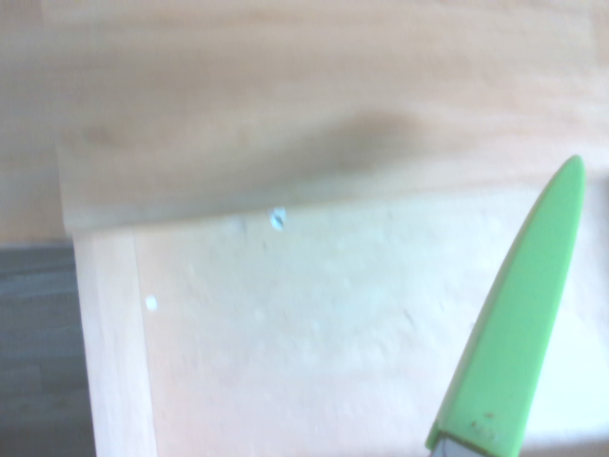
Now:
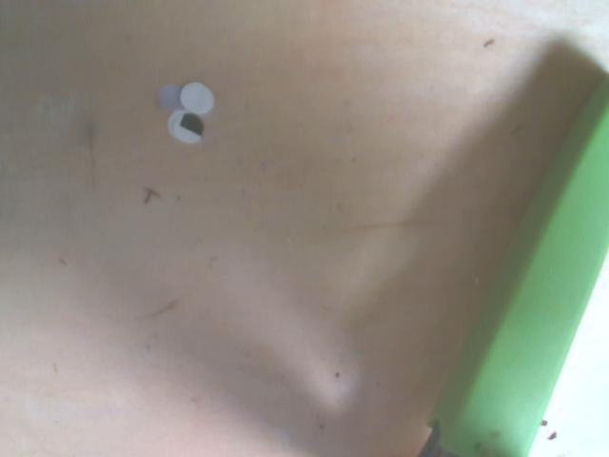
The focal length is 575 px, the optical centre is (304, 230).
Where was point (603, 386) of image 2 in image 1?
[426, 298]
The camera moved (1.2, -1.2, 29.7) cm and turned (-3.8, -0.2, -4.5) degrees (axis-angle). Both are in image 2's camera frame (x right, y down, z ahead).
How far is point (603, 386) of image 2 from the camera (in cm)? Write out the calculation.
In image 1: (426, 298)
Lens distortion: small
With the camera's turn undone = (426, 298) rotated by (3.8, 0.2, 4.5) degrees = (423, 269)
Disparity in x = 423 - 603 = -180 px
Pixels from centre = 423 - 304 = 119 px
Depth = (focal length * move right - pixels from centre * move ahead) / disparity = (575 * 1.2 - 119 * 29.7) / (-180) = (690 - 3534.3) / (-180) = -2844.3 / (-180) = 15.8 cm
